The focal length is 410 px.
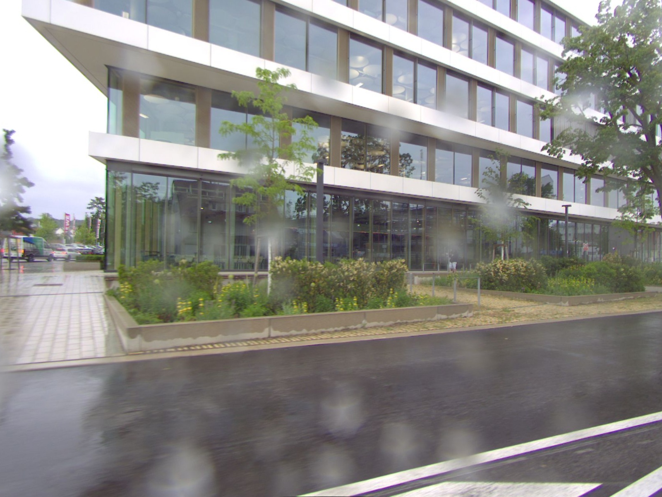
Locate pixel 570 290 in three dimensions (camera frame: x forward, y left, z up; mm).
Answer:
(12847, -7563, -1294)

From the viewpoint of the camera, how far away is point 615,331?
47.2 feet

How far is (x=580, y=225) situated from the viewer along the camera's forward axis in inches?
1644

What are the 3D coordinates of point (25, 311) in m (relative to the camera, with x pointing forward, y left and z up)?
(7.73, 5.79, -1.15)

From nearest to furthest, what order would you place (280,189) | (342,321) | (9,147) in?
(342,321) < (280,189) < (9,147)

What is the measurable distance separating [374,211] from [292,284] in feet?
107

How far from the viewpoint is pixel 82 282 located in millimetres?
13229

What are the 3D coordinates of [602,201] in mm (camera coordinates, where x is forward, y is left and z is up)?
(41880, -27964, 4681)

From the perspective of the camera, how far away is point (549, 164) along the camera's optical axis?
38184mm

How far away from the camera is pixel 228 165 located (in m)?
21.6

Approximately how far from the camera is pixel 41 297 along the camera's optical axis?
9630 millimetres

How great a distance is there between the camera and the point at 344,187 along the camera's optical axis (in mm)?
26168

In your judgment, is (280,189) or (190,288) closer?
(190,288)

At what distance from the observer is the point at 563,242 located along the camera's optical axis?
88.4 feet

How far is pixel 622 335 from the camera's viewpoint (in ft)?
47.1

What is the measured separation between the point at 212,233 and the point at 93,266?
35603 mm

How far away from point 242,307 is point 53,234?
270 ft

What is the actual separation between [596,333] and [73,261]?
26.5m

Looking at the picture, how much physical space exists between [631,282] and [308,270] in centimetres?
1271

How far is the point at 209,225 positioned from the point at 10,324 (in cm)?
5023

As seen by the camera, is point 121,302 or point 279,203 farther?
point 279,203

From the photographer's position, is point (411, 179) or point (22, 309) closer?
point (22, 309)

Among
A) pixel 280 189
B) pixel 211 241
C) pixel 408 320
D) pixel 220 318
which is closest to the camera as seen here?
pixel 220 318
